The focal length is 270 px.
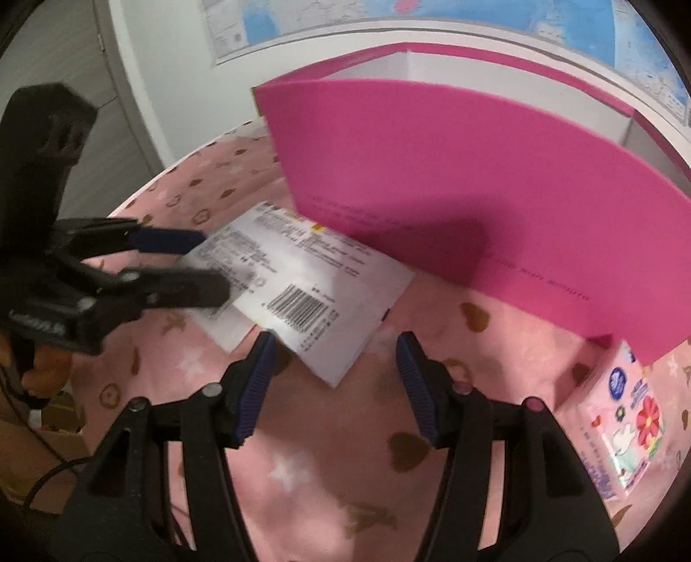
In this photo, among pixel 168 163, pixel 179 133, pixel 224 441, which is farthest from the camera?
pixel 168 163

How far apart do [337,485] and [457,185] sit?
0.441 feet

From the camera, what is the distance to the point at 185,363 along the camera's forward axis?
13.0 cm

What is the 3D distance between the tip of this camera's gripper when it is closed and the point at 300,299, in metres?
0.03

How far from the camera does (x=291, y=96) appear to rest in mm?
108

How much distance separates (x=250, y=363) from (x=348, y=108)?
11.0 cm

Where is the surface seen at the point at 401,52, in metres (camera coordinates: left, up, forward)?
(-0.075, 0.247, 0.218)

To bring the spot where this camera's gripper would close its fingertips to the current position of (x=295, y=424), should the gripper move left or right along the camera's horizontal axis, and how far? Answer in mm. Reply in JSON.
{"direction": "left", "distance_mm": 19}

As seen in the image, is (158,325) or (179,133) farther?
(179,133)

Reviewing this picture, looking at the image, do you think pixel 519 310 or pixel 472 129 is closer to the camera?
pixel 472 129

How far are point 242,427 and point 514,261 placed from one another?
12.9 cm

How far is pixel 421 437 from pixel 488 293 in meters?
0.09

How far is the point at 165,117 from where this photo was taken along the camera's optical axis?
33.11 inches

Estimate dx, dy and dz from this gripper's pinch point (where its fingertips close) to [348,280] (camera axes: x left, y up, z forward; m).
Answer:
(-0.006, 0.032, 0.011)

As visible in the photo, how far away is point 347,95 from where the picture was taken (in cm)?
9.3

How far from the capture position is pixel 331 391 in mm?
114

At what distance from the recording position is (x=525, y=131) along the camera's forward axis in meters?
0.06

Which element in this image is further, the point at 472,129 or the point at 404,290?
the point at 404,290

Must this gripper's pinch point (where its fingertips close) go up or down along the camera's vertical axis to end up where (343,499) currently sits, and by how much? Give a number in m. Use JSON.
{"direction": "down", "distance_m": 0.058}

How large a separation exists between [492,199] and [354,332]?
0.09 m

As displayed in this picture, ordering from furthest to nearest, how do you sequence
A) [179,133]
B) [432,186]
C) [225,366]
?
[179,133] → [225,366] → [432,186]

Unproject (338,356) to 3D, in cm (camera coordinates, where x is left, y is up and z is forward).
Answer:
(-0.2, -3.9, 11.8)

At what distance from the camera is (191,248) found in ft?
0.55

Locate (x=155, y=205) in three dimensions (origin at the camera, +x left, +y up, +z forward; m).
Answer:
(0.219, 0.080, 0.263)

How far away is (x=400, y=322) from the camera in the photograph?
13.2 centimetres

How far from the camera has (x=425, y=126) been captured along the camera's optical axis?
8.6cm

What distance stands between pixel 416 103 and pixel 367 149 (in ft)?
0.11
